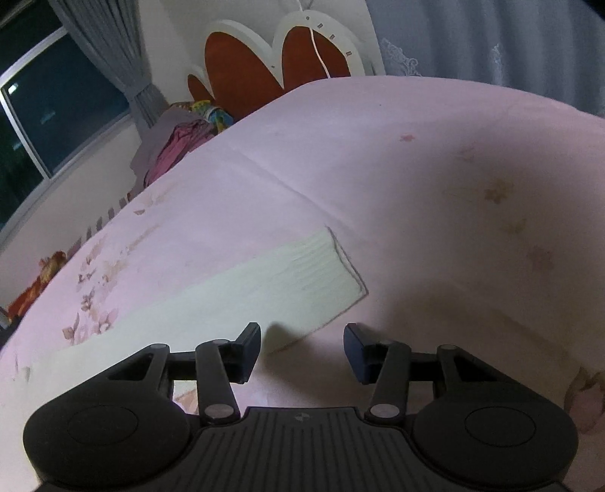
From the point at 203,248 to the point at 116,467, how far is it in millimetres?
207

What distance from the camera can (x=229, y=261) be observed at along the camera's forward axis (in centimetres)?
20.2

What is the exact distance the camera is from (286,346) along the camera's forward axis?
138 mm

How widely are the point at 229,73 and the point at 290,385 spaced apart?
130.3 cm

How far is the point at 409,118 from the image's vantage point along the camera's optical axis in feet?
0.85

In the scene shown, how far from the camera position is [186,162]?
0.43 m

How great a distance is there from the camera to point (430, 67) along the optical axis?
0.43 metres

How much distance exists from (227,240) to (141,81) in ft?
5.77

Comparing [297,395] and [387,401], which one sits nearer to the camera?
[387,401]

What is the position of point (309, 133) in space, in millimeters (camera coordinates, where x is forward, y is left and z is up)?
(314, -11, 152)

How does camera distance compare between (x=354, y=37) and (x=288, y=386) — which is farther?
(x=354, y=37)

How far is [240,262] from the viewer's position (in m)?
0.20

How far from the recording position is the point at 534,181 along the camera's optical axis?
0.480 feet

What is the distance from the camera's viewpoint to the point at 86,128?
1.25 meters

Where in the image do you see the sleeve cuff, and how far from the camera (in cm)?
(333, 276), 15.7 cm

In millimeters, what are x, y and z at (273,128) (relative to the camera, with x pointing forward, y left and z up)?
(380, 39, 193)

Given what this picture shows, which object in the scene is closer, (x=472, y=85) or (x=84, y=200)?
(x=472, y=85)

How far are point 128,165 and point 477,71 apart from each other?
1.86 metres
